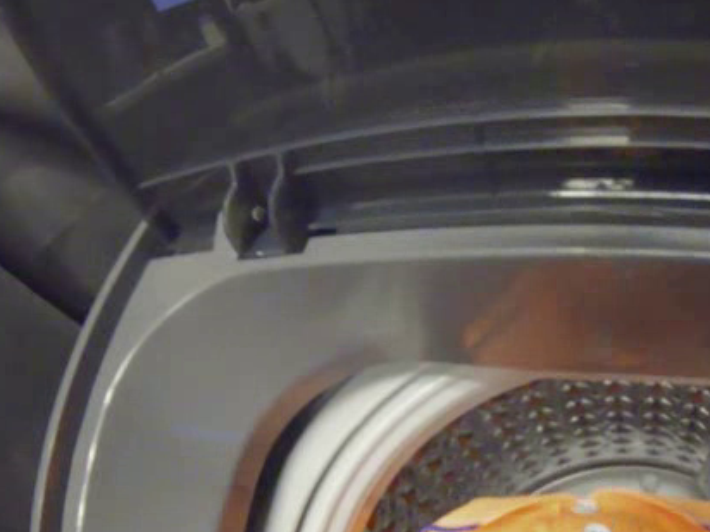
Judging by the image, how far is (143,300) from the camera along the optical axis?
0.652ft

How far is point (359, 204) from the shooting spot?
186 mm

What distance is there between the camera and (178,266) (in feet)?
0.66

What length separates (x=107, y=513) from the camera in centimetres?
16.4

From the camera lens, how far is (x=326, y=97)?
16.0 centimetres

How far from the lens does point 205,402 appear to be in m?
0.20

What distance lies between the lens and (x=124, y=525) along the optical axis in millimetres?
166

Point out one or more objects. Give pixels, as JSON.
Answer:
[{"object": "drum", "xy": [643, 458]}]

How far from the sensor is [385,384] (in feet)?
0.71

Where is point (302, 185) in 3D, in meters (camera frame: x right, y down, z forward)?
(-0.019, -0.031, 0.187)
